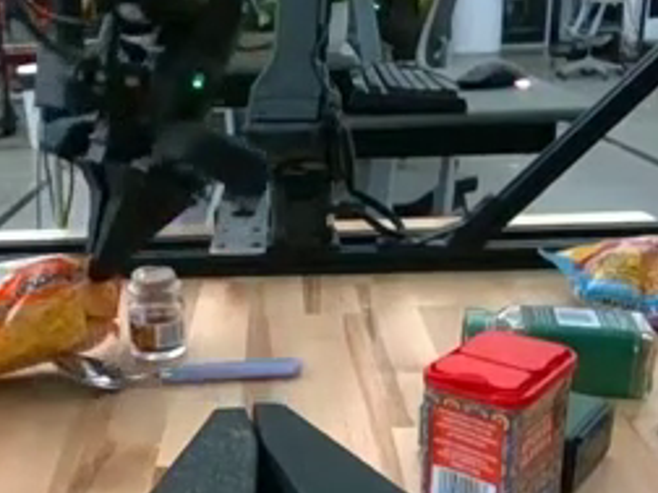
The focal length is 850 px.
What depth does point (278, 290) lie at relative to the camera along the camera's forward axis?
0.725 meters

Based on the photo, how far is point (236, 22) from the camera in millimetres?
533

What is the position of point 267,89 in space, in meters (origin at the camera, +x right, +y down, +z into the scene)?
(-0.054, -0.130, 0.714)

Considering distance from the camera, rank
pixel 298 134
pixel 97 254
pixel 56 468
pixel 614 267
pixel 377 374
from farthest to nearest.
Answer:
1. pixel 298 134
2. pixel 614 267
3. pixel 377 374
4. pixel 97 254
5. pixel 56 468

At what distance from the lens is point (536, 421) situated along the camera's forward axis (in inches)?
15.06

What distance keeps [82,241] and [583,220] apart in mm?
479

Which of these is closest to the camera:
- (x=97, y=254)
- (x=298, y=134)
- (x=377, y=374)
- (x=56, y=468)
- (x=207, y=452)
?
(x=207, y=452)

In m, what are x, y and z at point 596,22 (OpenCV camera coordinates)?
(1.394, -1.199, 4.946)

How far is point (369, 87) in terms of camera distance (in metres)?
1.218

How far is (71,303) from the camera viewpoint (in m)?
0.525

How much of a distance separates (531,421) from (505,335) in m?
0.052

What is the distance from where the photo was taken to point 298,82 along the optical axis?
711 mm

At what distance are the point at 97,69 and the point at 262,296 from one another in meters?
0.284

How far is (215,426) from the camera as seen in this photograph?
97 mm

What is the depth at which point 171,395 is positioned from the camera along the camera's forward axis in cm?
53.5

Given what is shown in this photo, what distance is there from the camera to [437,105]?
1.241m

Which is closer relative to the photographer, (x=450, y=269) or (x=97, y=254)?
(x=97, y=254)

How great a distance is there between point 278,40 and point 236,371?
296 millimetres

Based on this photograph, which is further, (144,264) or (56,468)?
(144,264)

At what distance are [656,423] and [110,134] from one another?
0.361 m

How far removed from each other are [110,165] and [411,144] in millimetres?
747

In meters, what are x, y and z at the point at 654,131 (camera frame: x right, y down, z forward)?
(1.653, -0.591, 4.835)

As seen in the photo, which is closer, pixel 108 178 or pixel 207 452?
pixel 207 452
